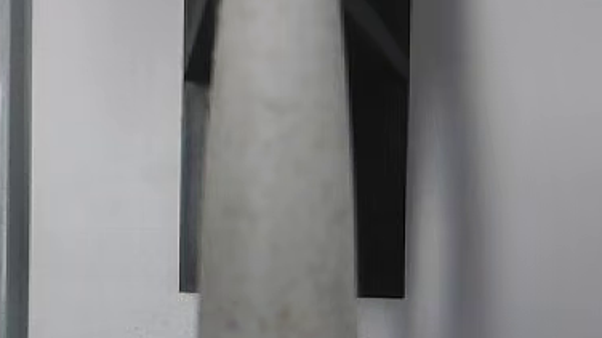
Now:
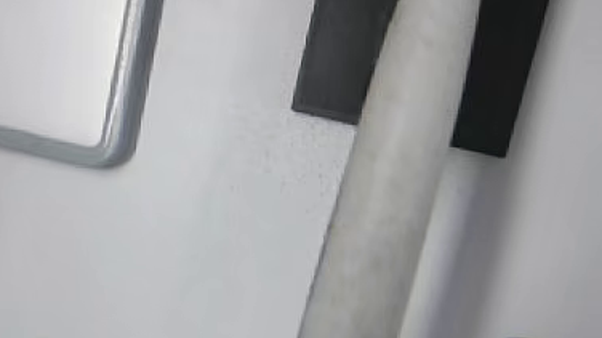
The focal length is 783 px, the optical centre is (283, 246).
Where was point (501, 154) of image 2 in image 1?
[401, 296]
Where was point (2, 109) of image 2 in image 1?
out of view
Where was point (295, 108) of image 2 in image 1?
[183, 289]
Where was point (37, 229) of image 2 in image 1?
out of view
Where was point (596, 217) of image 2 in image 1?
out of view
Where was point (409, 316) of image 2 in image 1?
out of view
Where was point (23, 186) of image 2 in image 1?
out of view
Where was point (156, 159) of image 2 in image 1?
out of view
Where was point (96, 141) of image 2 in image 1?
out of view
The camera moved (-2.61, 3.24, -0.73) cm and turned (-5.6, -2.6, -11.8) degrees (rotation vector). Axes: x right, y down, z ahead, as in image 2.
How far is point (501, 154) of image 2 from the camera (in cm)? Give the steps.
Match in image 1: (401, 296)
Lens distortion: small
Corrected for the turn = (401, 296) rotated by (5.6, 2.6, 11.8) degrees = (432, 247)
Shift in y = 247 - 154 = 93 px
Pixels from centre = 247 - 246 = 1 px
Depth = (focal length * move down - pixels from centre * move ahead) / shift = (783 * 3.24 - 1 * (-0.73)) / 93 = (2536.92 - (-0.73)) / 93 = 2537.65 / 93 = 27.3 cm
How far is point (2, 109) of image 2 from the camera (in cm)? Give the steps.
Match in image 1: out of view, so can't triangulate
Depth: about 29.3 cm
